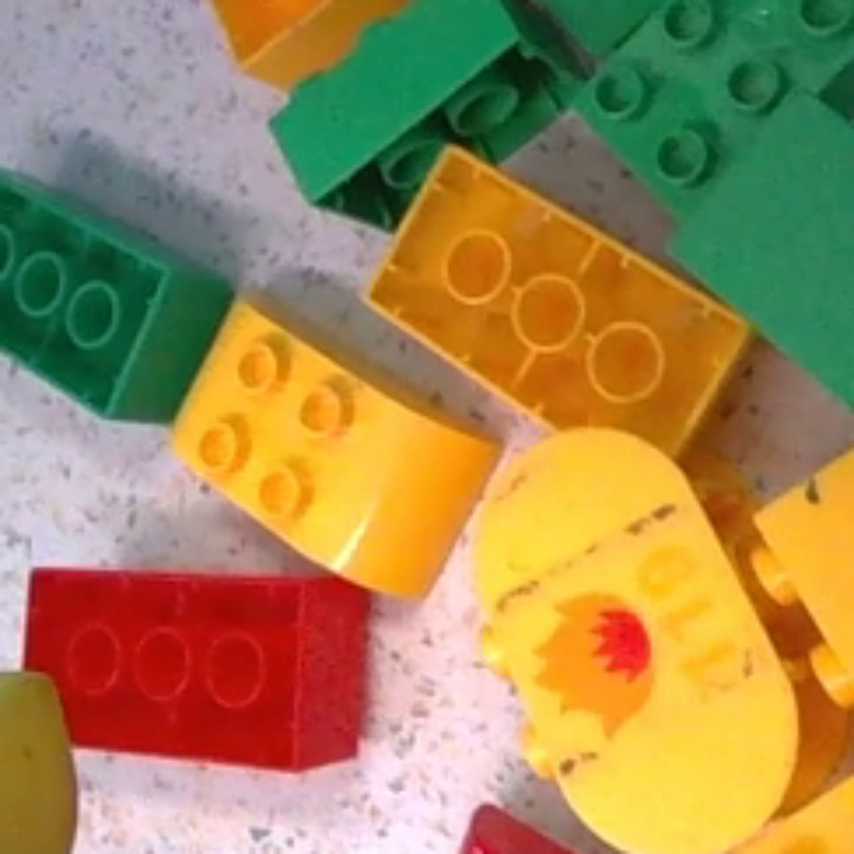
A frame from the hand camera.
Query: In a right-to-left scan of the image, is the loose legos met after or before the midpoint? Format: JSON
Result: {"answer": "before"}
Query: For a narrow frame that holds only half the photo, right or left, which half should go in so the loose legos is included? Format: JSON
Result: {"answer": "right"}
